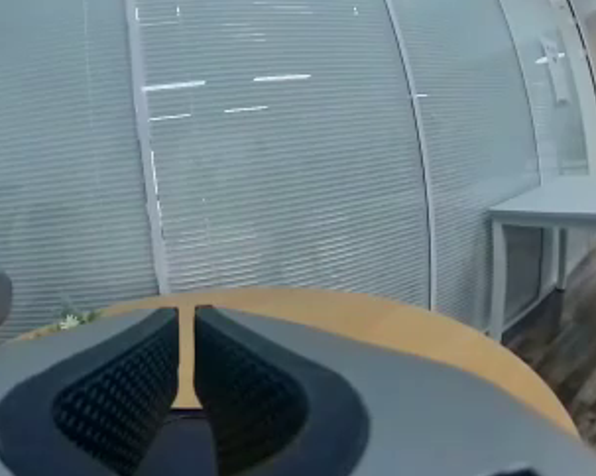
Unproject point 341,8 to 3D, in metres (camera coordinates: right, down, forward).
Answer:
(0.233, -0.856, 0.989)

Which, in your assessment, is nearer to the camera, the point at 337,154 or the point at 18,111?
the point at 18,111

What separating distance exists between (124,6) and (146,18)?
90 mm

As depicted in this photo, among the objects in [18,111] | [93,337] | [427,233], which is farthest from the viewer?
[427,233]

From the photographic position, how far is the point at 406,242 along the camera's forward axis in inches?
48.66

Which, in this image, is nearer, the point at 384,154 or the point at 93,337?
the point at 93,337

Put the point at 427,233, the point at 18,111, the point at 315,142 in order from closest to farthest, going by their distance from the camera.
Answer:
the point at 18,111 < the point at 315,142 < the point at 427,233

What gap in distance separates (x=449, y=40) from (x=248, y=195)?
4.057ft

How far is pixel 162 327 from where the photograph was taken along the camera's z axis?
0.097 metres

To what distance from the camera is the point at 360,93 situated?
1059mm

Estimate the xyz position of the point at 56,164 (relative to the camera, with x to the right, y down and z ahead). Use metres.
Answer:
(-0.692, -0.191, 0.652)

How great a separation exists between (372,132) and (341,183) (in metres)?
0.236

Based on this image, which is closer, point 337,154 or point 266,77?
point 266,77

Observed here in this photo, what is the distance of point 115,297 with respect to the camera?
80.0 centimetres

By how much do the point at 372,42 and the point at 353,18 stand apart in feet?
0.396

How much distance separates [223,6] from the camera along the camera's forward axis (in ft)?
2.602

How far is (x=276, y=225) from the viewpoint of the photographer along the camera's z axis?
984 mm

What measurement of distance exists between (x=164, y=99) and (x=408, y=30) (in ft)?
3.558

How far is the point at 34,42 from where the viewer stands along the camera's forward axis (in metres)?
0.537

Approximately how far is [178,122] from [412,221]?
3.129 feet

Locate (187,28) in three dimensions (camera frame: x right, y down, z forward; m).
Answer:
(-0.313, -0.670, 0.755)

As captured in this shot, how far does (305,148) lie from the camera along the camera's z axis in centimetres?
99.0

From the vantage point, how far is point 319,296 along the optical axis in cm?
79.7
